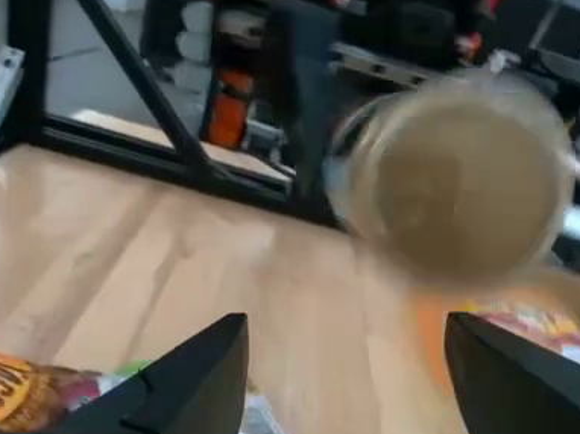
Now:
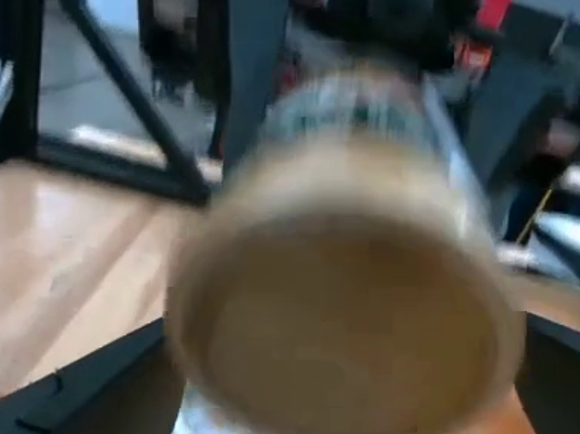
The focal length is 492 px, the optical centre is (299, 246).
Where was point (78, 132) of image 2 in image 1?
[84, 116]
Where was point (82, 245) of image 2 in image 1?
[97, 225]
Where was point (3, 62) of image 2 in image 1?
[14, 50]
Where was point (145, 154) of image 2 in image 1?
[150, 137]
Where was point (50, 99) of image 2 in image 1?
hidden
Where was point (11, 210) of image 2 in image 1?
[26, 191]
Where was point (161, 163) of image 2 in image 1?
[167, 146]
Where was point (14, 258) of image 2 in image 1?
[34, 238]
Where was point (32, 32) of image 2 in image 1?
[41, 17]
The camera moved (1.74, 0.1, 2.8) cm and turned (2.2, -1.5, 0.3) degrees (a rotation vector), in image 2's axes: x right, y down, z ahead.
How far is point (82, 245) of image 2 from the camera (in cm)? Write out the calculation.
Same point in image 1: (97, 225)
Lens distortion: small
Without the rotation = (97, 225) rotated by (-2.2, 1.5, -0.3) degrees = (112, 245)
Shift in x = 112 - 82 = 30 px
Pixels from centre = 112 - 299 = -187 px
Depth = (focal length · move right - pixels from centre · move ahead) / shift = (492 · 1.74 - (-187) · 2.8) / 30 = (856.08 - (-523.6)) / 30 = 1379.68 / 30 = 46.0 cm
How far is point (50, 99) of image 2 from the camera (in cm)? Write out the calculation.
Same point in image 1: hidden, so can't triangulate
Depth by eye ≈ 316.1 cm
